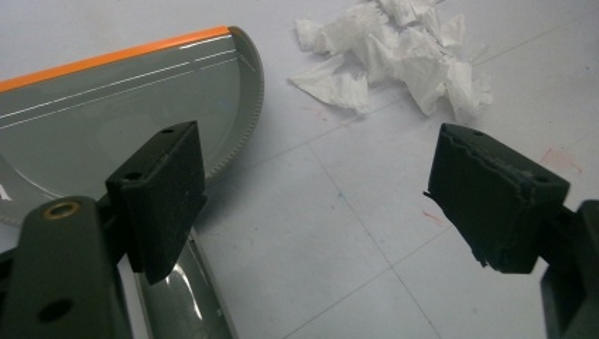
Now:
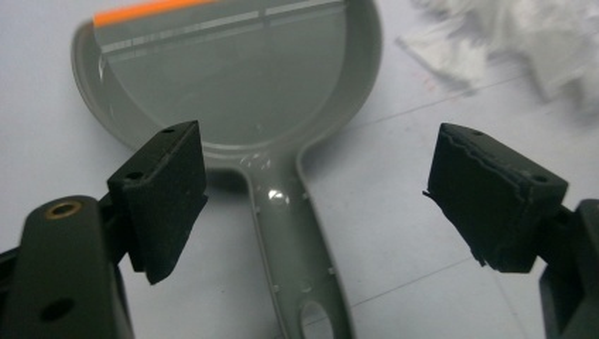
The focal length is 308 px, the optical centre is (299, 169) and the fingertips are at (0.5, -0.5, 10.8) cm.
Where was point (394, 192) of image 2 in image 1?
[300, 222]
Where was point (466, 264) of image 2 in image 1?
[377, 281]
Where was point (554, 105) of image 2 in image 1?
[434, 119]
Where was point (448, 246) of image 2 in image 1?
[358, 266]
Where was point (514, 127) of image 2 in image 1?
[403, 144]
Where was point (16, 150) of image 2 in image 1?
out of view
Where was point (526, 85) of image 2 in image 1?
[407, 106]
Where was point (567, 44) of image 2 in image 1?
[425, 67]
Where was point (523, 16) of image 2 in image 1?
[390, 48]
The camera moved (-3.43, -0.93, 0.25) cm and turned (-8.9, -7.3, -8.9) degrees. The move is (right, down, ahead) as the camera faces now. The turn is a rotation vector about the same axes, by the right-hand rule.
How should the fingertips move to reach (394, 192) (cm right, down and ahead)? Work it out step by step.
Same point in image 1: (300, 222)
Lens distortion: small
With the camera's turn undone = (300, 222) rotated by (8.9, 7.3, 8.9) degrees = (335, 177)
Parallax in x = 335 − 394 = -59 px
Pixels from centre = 335 − 299 = 36 px
Depth = (focal length × move right − pixels from centre × move ahead) / parallax = (308 × (-3.43) − 36 × 0.25) / (-59) = (-1056.44 − 9) / (-59) = -1065.44 / (-59) = 18.1 cm
Right of the camera = (x − centre x) × depth / focal length = (394 − 299) × 18.1 / 308 = 5.6 cm
Down from the camera = (y − centre y) × depth / focal length = (192 − 169) × 18.1 / 308 = 1.4 cm
From the fingertips = (right, down, depth) − fingertips = (5.6, 1.4, 18.1) − (0.5, -0.5, 10.8) = (5.1, 1.9, 7.3) cm
Is that point where the fingertips would close? no
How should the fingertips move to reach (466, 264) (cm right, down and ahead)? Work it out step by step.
Same point in image 1: (377, 281)
Lens distortion: small
With the camera's turn undone = (377, 281) rotated by (8.9, 7.3, 8.9) degrees = (401, 246)
Parallax in x = 401 − 466 = -65 px
Pixels from centre = 401 − 299 = 102 px
Depth = (focal length × move right − pixels from centre × move ahead) / parallax = (308 × (-3.43) − 102 × 0.25) / (-65) = (-1056.44 − 25.5) / (-65) = -1081.94 / (-65) = 16.6 cm
Right of the camera = (x − centre x) × depth / focal length = (466 − 299) × 16.6 / 308 = 9.0 cm
Down from the camera = (y − centre y) × depth / focal length = (264 − 169) × 16.6 / 308 = 5.1 cm
From the fingertips = (right, down, depth) − fingertips = (9.0, 5.1, 16.6) − (0.5, -0.5, 10.8) = (8.5, 5.6, 5.8) cm
Is that point where the fingertips would close? no
